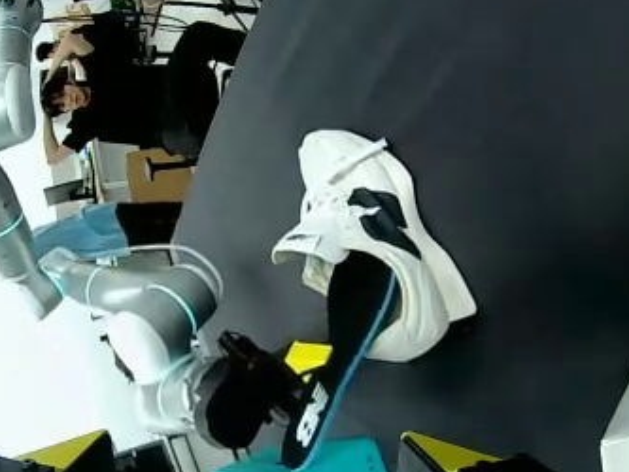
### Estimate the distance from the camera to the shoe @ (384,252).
36.7 centimeters

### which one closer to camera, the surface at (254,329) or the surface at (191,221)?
The surface at (254,329)

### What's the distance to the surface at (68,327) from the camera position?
280.5 centimeters

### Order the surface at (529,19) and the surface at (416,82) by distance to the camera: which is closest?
The surface at (529,19)

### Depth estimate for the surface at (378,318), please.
32.9 centimeters

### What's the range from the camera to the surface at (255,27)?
62.4 centimeters

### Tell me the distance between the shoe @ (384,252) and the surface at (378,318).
6.7 centimeters

